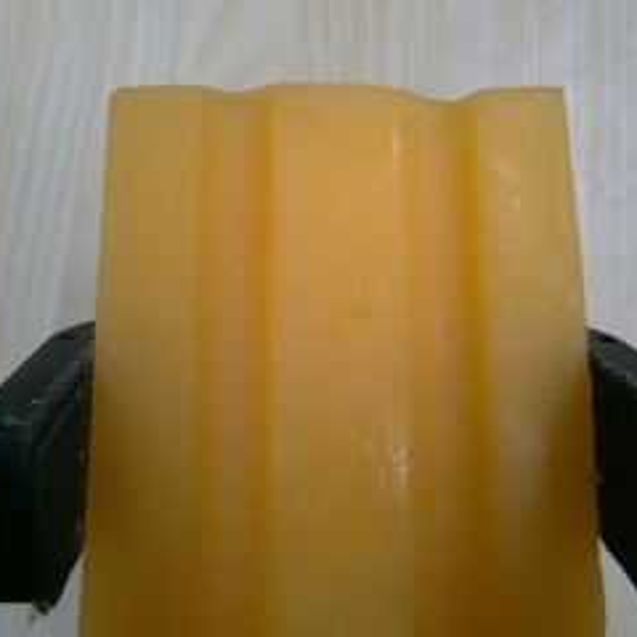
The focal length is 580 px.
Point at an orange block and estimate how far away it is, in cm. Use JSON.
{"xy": [338, 372], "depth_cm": 7.4}
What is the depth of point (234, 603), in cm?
7.1
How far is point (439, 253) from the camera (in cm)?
7.8
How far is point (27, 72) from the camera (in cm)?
18.5
